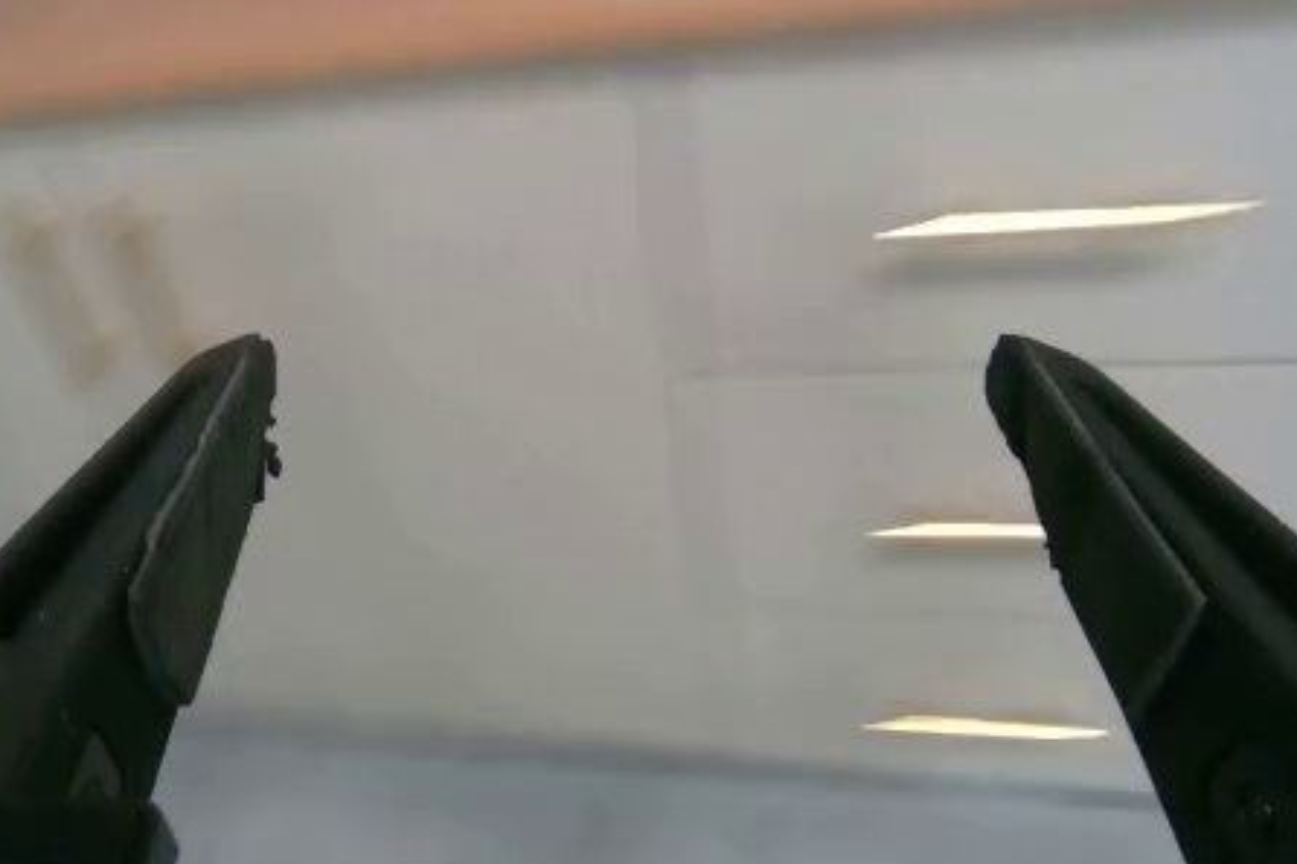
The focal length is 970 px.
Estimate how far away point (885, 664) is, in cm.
78.4
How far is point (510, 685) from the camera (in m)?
0.90
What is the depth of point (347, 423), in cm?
74.1
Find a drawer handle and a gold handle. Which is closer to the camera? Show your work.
Drawer handle: at (1097, 219), depth ≈ 53.0 cm
Gold handle: at (24, 228), depth ≈ 68.5 cm
Depths: 53.0 < 68.5
Closer to the camera: drawer handle
